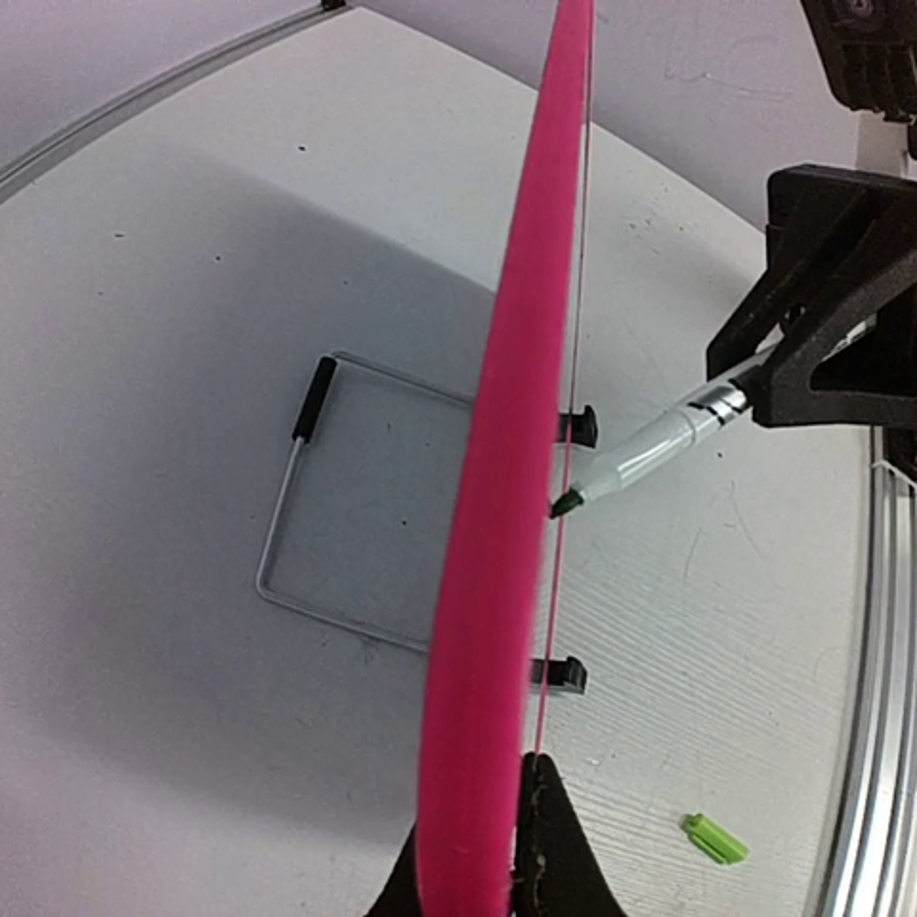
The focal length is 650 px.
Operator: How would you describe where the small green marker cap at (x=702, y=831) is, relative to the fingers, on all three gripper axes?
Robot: Right 11.0 centimetres, then down 23.6 centimetres, then forward 12.2 centimetres
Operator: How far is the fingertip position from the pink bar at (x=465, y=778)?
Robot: About 5.3 centimetres
